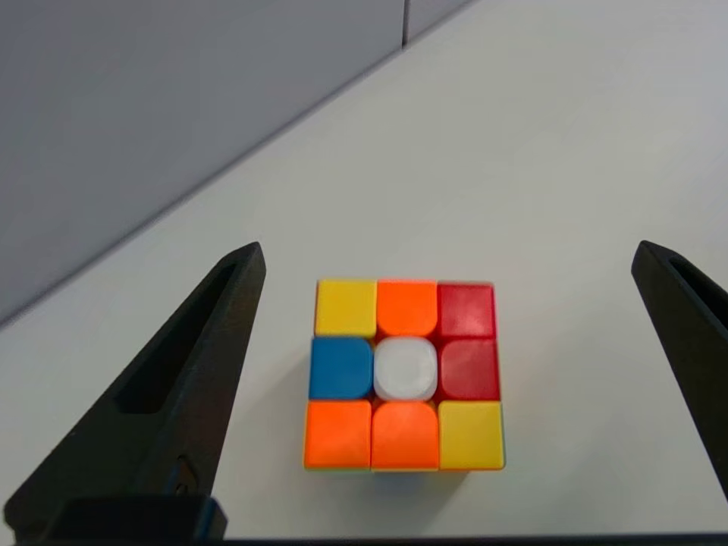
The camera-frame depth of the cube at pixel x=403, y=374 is 0.15 m.
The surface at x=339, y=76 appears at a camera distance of 0.26 m.
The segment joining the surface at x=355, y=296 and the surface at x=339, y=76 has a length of 0.15 m.
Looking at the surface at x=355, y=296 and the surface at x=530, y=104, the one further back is the surface at x=530, y=104.
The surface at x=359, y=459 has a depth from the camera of 0.14 m.
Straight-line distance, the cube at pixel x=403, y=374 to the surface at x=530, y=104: 0.19 m.
